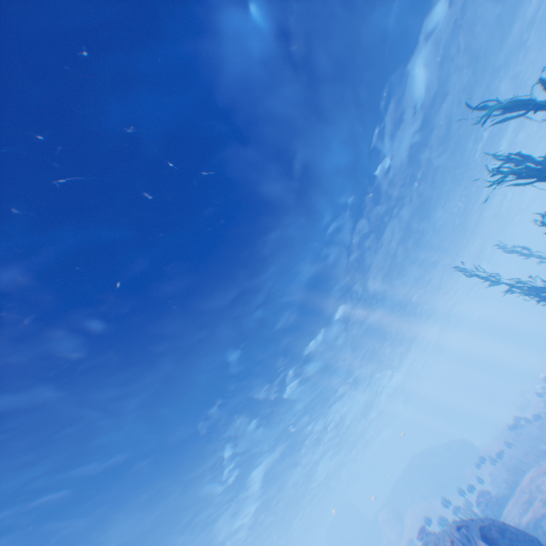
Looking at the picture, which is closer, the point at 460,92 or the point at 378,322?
the point at 460,92

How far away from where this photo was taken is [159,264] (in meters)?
8.46

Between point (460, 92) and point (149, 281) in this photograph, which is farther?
point (460, 92)

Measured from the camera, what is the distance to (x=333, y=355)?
20641mm

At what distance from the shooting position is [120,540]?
43.7 ft

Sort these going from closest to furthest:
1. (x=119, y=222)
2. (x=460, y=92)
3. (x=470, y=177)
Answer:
1. (x=119, y=222)
2. (x=460, y=92)
3. (x=470, y=177)

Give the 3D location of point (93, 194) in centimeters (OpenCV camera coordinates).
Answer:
(-434, -189, 660)

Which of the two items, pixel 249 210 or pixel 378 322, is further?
pixel 378 322

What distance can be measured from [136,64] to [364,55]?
8361mm

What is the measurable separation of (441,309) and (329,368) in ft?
86.8

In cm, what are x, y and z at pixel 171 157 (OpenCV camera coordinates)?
(-273, -312, 737)

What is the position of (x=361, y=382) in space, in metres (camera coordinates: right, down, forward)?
(9.25, 11.49, 28.61)

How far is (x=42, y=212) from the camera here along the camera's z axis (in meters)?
6.13

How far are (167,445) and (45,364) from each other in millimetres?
7458

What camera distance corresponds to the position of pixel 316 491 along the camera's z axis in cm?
3775

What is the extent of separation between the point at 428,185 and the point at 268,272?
14.0 meters

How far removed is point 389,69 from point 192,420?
58.0 ft

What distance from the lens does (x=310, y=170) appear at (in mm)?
10883

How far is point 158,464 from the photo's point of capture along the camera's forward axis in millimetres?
12672

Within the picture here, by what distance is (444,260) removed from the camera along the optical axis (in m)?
28.9

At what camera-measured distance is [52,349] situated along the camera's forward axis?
7.52 m

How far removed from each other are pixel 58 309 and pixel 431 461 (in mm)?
45314

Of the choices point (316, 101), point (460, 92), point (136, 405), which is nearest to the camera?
point (316, 101)
